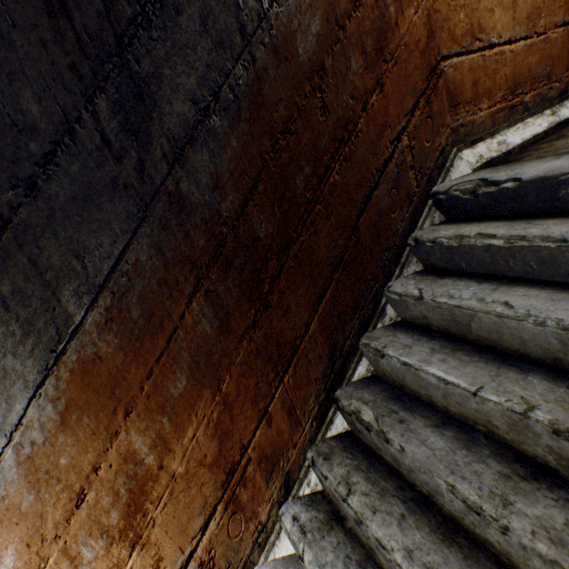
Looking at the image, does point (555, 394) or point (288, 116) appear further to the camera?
point (288, 116)

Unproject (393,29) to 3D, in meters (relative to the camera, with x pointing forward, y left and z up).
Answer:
(1.32, -0.51, 1.18)

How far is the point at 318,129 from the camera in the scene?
1.20 m

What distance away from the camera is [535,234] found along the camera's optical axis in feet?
3.56

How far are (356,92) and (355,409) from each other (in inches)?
56.5

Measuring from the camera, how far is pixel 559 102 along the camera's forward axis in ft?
7.01

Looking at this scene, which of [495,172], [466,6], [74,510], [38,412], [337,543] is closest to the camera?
[38,412]

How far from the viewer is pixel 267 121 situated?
109 cm

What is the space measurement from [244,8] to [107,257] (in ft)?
3.21

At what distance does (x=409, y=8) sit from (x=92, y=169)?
1592 millimetres

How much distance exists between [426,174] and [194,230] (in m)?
1.30

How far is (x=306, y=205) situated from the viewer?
1.22 metres

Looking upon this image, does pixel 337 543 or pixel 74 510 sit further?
pixel 337 543

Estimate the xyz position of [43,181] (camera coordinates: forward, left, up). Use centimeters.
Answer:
(80, 68, 29)

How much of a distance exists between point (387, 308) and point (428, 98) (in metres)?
1.12

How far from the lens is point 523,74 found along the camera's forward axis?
189cm

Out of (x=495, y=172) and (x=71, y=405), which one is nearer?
(x=71, y=405)

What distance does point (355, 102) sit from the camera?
1273mm

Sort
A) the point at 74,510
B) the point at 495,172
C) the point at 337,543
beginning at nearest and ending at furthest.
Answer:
the point at 74,510 → the point at 337,543 → the point at 495,172

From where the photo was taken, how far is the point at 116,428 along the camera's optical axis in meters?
0.98

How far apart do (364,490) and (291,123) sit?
4.95 ft

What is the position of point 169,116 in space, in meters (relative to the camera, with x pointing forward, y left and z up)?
(0.93, 0.38, 0.55)

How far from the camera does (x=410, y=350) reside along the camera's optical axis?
49.8 inches
